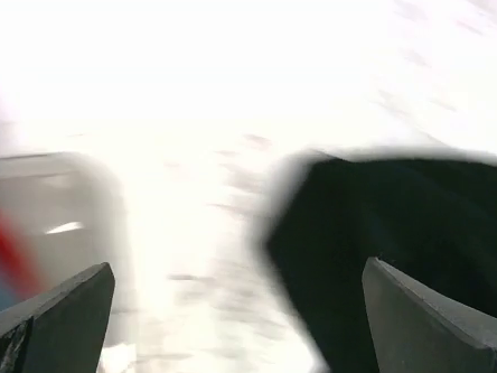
forward reach from the jaw tips to the black cloth at (493, 236) (centimeters): 21.3
the black cloth at (493, 236) lateral offset from the gripper axis (centimeters; count left as positive): -28.4
